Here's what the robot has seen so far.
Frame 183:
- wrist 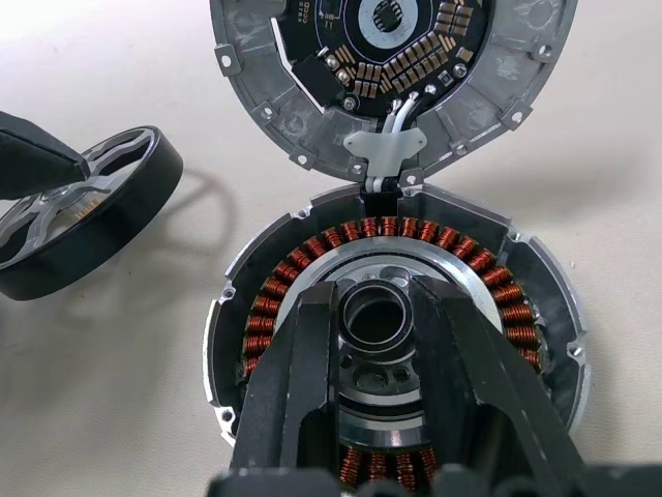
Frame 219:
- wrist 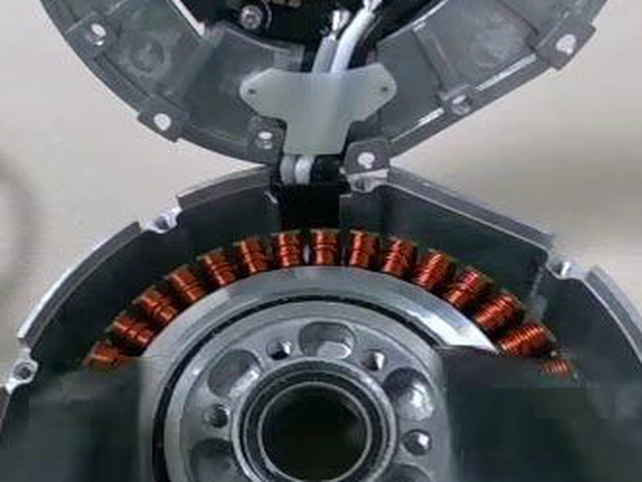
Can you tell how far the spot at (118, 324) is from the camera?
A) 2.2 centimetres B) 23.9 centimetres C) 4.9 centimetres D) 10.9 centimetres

D

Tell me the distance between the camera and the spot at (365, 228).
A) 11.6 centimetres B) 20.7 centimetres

A

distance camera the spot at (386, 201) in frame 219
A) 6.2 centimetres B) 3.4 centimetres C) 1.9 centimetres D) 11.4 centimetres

D

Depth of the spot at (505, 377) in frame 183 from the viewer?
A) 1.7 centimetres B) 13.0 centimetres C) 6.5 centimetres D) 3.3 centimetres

C

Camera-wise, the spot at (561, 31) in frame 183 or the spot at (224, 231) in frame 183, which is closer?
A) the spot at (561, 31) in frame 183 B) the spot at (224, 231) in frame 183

A

